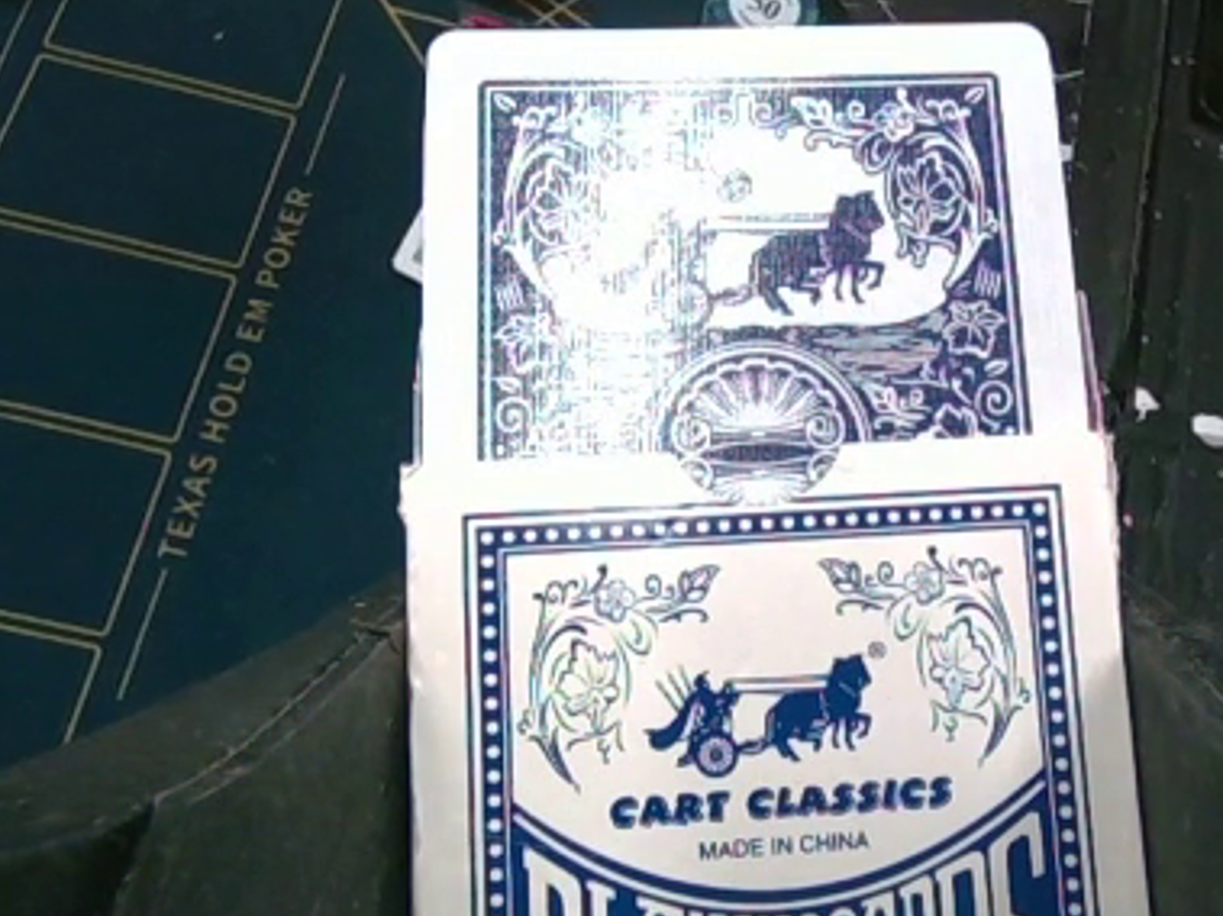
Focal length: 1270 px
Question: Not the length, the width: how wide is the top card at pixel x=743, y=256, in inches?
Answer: roughly 2.4 inches

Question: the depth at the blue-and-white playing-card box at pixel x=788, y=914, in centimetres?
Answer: Approximately 10.7 centimetres.

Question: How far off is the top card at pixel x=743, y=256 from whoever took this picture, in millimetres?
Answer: Around 122 millimetres.

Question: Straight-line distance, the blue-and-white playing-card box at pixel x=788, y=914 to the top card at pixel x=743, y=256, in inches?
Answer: approx 2.4 inches

